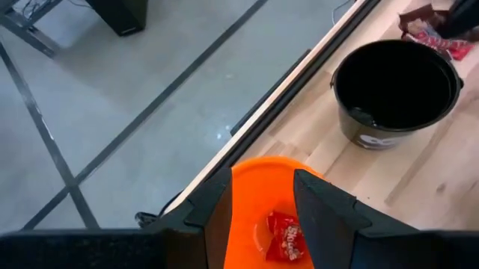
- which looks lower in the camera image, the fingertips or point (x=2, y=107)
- In the camera image, the fingertips appear lower than point (x=2, y=107).
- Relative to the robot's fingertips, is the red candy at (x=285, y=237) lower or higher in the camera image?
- The red candy at (x=285, y=237) is lower in the camera image.
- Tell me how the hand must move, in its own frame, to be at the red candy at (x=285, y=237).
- Getting the fingertips onto the red candy at (x=285, y=237) requires moving 5.5 centimetres to the right, 21.1 centimetres down and 19.2 centimetres forward.
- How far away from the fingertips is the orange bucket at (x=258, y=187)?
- Measured at the fingertips, my distance to the orange bucket at (x=258, y=187) is 25.4 centimetres.
